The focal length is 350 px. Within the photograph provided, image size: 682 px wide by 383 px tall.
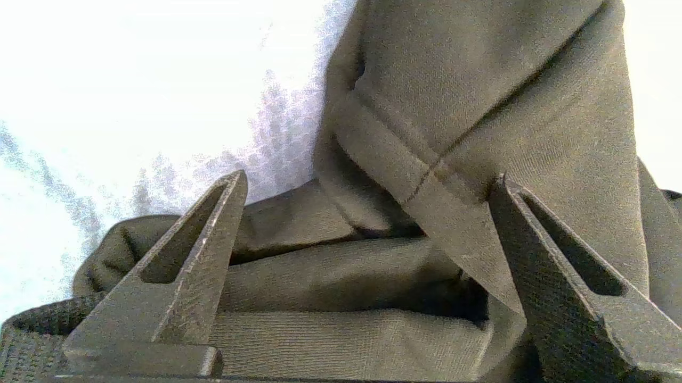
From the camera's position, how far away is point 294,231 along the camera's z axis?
0.137 meters

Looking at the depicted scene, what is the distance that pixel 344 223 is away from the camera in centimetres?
14.1
